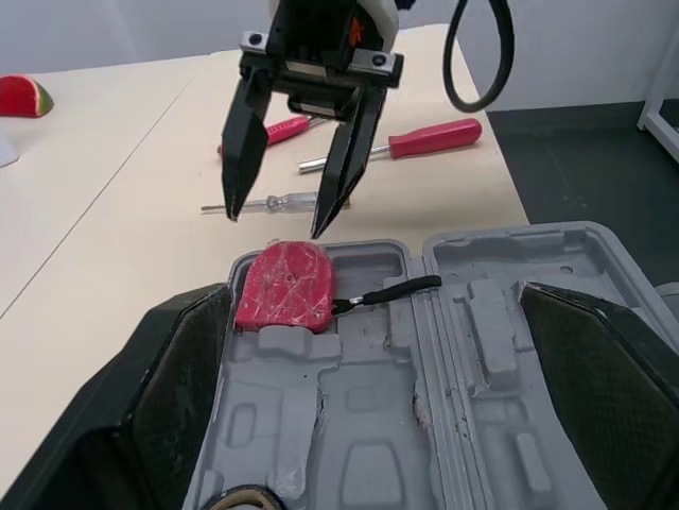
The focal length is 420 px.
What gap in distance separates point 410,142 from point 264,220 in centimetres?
15.2

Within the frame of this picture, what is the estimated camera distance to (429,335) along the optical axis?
22.9 centimetres

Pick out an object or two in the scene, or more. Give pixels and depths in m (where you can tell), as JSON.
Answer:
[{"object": "black strap", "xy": [386, 292], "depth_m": 0.252}, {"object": "thin clear-handled screwdriver", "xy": [259, 203]}]

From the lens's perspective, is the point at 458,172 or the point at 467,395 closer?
the point at 467,395

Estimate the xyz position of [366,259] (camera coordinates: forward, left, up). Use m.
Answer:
(0.283, -0.017, -0.003)

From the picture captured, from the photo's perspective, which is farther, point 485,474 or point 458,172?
point 458,172

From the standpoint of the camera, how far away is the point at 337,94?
201mm

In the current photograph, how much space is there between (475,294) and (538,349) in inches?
6.06

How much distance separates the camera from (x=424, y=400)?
0.678 feet

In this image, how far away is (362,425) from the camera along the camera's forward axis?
0.675 ft

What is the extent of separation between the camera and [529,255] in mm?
266

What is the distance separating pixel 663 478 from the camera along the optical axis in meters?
0.06

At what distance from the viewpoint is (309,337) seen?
243 mm

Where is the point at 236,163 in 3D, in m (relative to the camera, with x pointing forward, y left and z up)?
(0.191, 0.049, 0.043)

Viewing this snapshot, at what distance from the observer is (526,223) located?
0.30 m

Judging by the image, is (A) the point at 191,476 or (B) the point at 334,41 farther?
(B) the point at 334,41

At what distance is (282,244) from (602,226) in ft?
0.68

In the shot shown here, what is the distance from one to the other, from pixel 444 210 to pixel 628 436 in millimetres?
274
